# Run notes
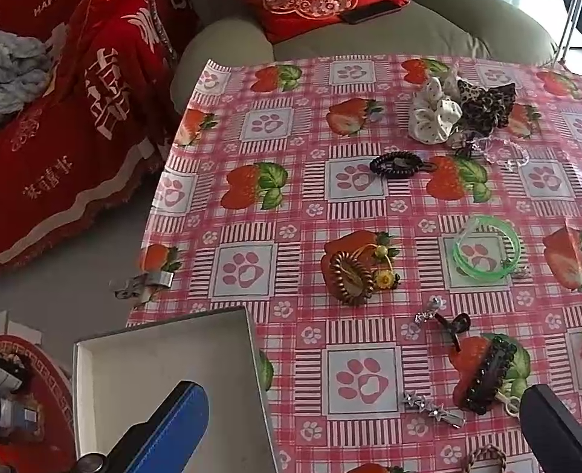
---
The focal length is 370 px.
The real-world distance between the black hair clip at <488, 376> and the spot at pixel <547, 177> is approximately 29 centimeters.
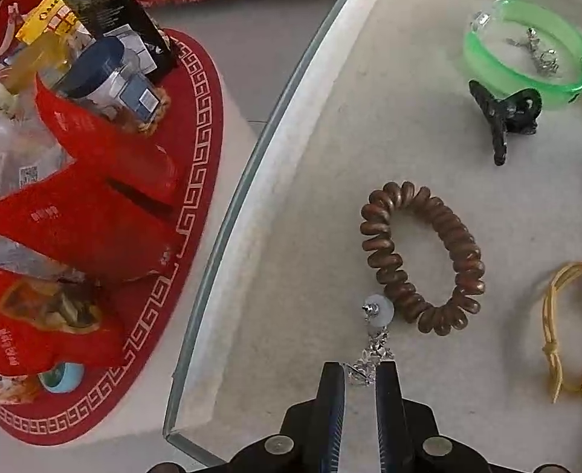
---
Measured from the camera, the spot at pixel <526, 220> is 13 centimeters away.
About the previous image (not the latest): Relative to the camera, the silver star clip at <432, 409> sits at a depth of 29 centimeters.
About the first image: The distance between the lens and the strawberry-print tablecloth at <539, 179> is 40 centimeters.
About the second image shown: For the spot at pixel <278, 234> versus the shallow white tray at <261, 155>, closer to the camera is the shallow white tray at <261, 155>.
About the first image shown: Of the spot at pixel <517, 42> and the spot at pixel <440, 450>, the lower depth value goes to the spot at pixel <440, 450>.
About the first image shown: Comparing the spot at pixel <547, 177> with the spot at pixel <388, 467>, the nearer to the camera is the spot at pixel <388, 467>.
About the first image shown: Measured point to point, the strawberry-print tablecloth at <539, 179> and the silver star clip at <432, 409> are 33 centimeters apart.
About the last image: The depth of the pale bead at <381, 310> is 13 centimeters.
